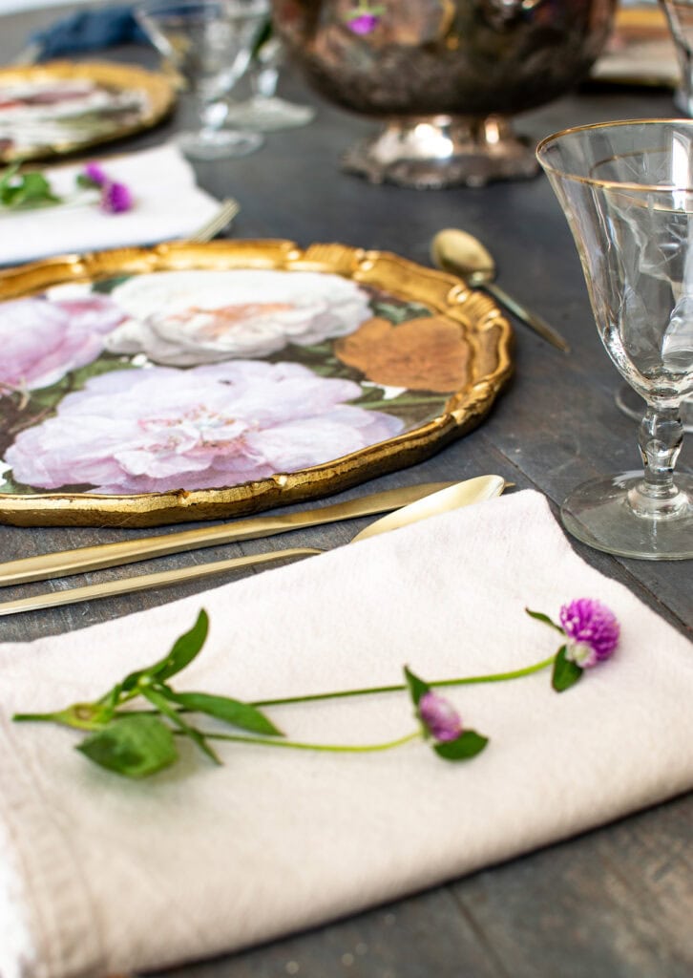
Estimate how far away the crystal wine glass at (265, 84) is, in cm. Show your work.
Edges: (271, 36), (270, 132)
Actual size across the view ~ 11.7 cm
Apparent size = sqrt((271 - 270)**2 + (132 - 36)**2) = 96 px
Focal length ~ 1120 px
Distance from the camera = focal length * actual size / apparent size = 1120 * 11.7 / 96 = 136.5 cm
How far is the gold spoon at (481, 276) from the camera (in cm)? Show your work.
Edges: (430, 248), (564, 340)
Actual size across the view ~ 11.7 cm
Apparent size = sqrt((564 - 430)**2 + (340 - 248)**2) = 163 px
Distance from the camera = focal length * actual size / apparent size = 1120 * 11.7 / 163 = 80.4 cm
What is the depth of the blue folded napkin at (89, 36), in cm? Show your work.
Edges: (28, 47), (146, 32)
Actual size across the view ~ 19.0 cm
Apparent size = sqrt((146 - 28)**2 + (47 - 32)**2) = 119 px
Distance from the camera = focal length * actual size / apparent size = 1120 * 19.0 / 119 = 178.8 cm
